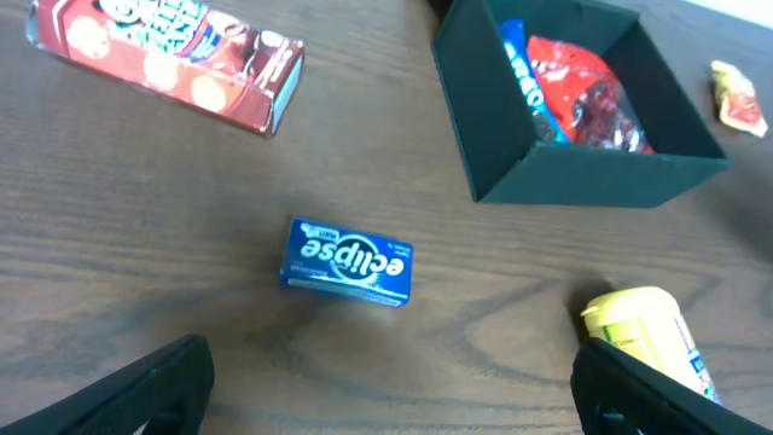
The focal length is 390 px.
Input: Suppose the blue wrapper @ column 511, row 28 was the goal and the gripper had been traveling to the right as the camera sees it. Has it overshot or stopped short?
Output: stopped short
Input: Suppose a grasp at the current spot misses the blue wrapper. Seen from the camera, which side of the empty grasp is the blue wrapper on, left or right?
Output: right
